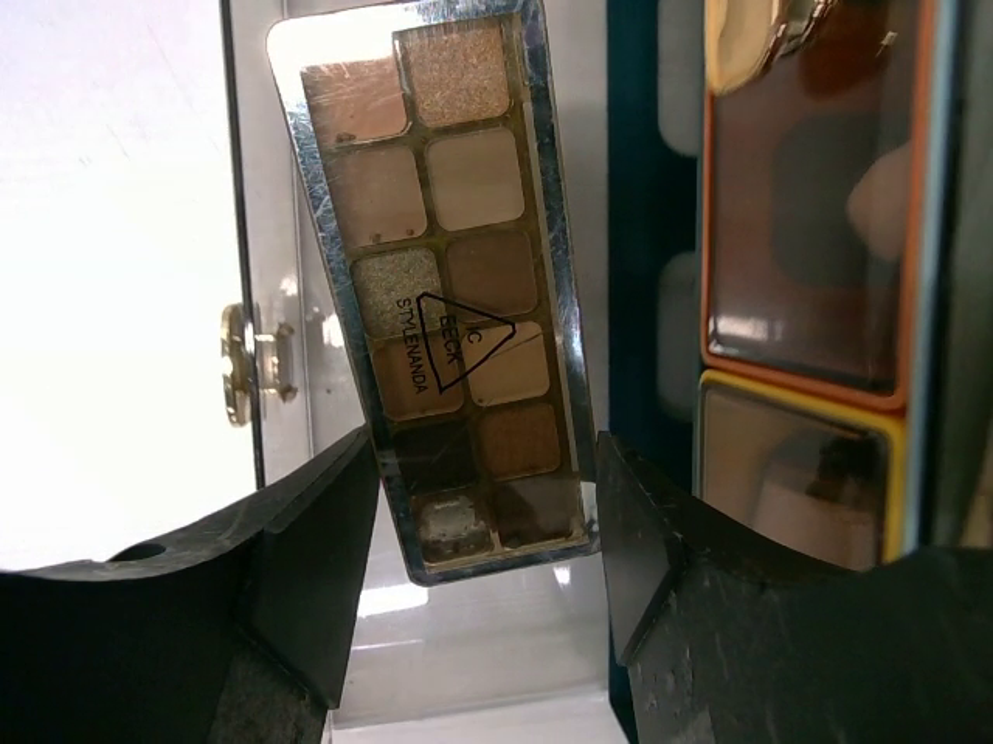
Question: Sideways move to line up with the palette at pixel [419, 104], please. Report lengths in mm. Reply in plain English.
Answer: The left/right displacement of the palette at pixel [419, 104] relative to the tool tip is 12 millimetres to the left.

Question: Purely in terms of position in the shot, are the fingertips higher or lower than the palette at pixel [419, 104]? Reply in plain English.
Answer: The fingertips are lower in the shot.

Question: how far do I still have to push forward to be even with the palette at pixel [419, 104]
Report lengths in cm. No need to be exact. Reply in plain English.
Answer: The along-axis distance from the fingertips to the palette at pixel [419, 104] works out to 3 centimetres.

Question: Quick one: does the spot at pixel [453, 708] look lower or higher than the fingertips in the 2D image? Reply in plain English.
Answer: The spot at pixel [453, 708] is lower in the 2D image.

